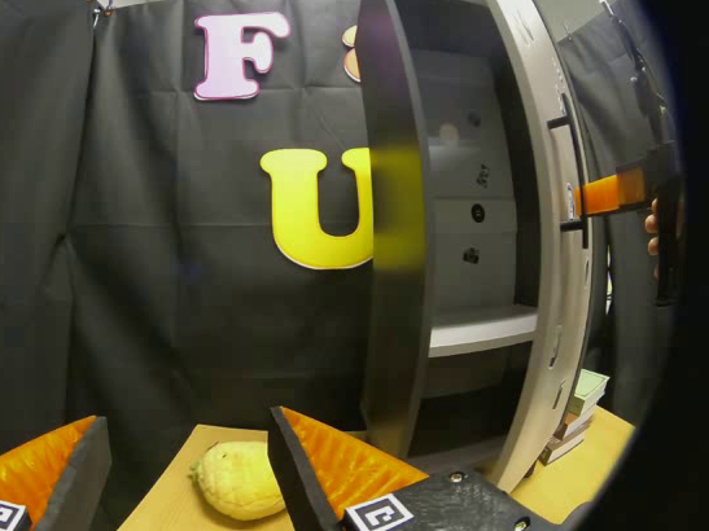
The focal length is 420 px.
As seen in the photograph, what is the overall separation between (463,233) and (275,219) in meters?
0.431

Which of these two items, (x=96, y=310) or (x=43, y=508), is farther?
(x=96, y=310)

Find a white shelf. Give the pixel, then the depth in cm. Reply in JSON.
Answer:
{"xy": [482, 332], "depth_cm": 60.5}

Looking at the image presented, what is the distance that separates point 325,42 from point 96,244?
35.59 inches

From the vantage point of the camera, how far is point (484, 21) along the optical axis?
0.676m

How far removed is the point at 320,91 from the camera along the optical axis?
0.985 metres

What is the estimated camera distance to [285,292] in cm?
95.8

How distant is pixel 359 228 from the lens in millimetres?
984

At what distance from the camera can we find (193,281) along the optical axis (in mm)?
925

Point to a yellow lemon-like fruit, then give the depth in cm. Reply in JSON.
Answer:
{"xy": [239, 481], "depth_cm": 55.7}

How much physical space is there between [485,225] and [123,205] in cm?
88.2

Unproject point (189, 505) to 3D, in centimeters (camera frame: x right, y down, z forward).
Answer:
(-22.4, 48.8, 56.7)

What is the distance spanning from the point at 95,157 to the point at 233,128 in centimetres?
41.3

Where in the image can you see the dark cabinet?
[392,225]

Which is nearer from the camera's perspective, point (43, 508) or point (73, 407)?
point (43, 508)

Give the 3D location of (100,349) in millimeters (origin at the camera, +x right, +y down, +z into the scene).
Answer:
(-637, 272, 909)

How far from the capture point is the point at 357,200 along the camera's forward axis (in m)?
0.990

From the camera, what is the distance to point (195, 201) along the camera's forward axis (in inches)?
36.65

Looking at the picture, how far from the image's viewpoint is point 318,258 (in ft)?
3.165
